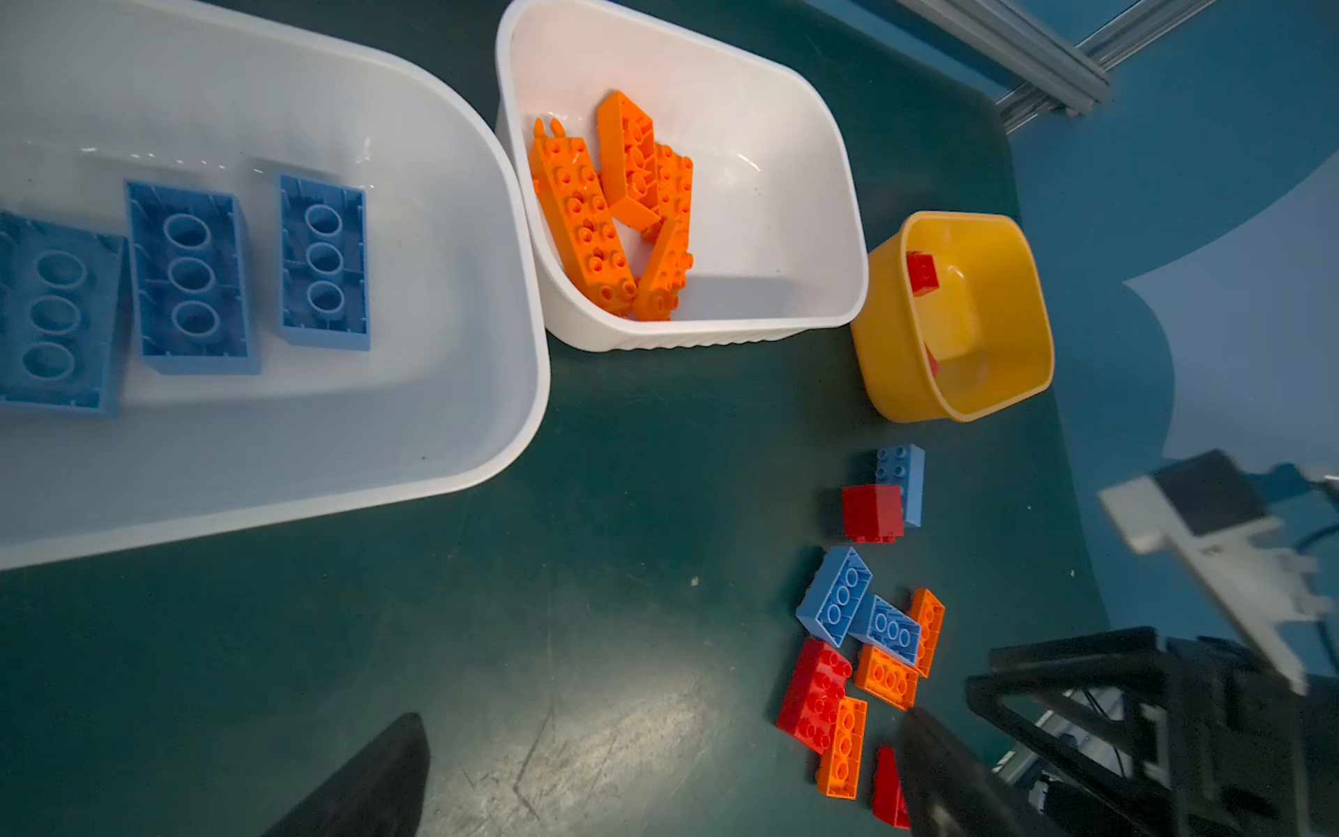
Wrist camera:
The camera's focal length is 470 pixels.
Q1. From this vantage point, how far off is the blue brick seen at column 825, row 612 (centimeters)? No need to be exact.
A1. 33 cm

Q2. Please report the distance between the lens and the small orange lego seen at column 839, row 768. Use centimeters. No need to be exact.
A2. 34 cm

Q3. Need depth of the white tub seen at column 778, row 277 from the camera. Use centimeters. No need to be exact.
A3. 37 cm

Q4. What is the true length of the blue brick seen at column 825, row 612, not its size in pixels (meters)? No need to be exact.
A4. 0.07 m

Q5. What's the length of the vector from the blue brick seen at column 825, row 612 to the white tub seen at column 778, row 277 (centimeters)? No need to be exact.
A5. 24 cm

